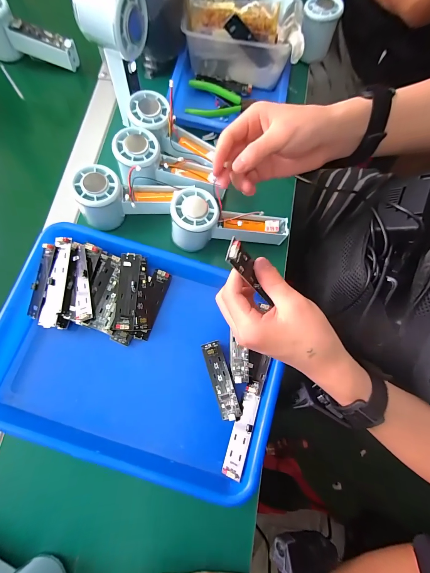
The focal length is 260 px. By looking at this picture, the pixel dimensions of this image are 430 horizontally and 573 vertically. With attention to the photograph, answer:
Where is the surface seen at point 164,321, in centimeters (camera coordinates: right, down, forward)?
(-7.1, 5.3, 34.4)

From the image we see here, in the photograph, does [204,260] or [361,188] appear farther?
[361,188]

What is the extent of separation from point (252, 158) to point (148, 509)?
415mm

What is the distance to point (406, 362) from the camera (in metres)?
0.296

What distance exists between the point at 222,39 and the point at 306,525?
76.8 centimetres

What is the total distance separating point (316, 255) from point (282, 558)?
380 millimetres

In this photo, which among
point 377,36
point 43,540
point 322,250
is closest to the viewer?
point 43,540

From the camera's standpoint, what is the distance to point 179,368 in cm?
32.6

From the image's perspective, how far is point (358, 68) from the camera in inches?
28.51

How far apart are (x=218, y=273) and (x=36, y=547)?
0.363 metres

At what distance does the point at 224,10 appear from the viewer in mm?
391

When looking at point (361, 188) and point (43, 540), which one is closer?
point (43, 540)

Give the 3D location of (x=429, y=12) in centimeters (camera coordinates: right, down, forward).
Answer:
(34.9, -44.0, 50.8)

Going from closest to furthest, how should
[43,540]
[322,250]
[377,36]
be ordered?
[43,540] → [322,250] → [377,36]

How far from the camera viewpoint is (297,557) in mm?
217

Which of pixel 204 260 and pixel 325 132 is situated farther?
pixel 204 260

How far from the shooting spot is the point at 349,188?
453 mm

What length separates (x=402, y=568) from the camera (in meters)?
0.243

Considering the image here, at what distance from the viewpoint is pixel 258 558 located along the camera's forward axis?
317mm

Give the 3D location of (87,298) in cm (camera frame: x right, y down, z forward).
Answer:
(-15.0, 1.8, 28.9)

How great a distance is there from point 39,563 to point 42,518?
4.2 centimetres

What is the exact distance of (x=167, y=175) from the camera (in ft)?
1.177

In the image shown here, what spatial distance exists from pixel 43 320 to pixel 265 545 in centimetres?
46.0
